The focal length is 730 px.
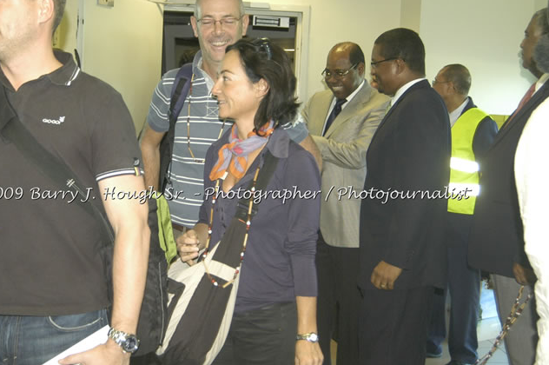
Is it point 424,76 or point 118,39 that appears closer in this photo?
point 424,76

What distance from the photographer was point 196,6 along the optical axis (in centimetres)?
294

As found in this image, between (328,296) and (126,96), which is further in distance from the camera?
(126,96)

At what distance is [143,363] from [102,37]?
9.84 feet

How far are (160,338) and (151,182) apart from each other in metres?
1.40

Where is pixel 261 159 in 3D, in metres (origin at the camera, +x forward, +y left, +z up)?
(2.27, 0.04, 0.07)

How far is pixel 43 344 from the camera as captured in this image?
5.39 ft

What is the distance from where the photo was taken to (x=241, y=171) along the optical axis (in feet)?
7.50

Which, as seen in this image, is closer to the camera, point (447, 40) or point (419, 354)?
point (419, 354)

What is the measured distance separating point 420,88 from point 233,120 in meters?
0.91

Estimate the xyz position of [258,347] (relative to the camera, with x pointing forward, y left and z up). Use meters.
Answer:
(2.21, 0.05, -0.50)

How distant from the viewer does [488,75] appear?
638 centimetres

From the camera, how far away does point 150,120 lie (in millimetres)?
3009

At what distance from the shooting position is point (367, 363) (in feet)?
10.2

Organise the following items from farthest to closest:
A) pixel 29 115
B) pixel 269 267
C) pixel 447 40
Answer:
pixel 447 40 → pixel 269 267 → pixel 29 115

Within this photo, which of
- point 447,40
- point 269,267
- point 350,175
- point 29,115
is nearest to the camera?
point 29,115

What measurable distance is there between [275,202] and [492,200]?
1082 mm

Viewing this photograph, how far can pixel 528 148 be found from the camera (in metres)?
1.67

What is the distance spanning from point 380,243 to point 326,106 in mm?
1577

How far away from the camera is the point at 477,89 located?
6391 mm

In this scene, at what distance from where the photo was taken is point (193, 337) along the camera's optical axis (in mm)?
2093

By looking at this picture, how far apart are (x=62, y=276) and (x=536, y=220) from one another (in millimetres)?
1061

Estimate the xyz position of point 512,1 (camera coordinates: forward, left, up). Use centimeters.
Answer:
(638, -200, 153)
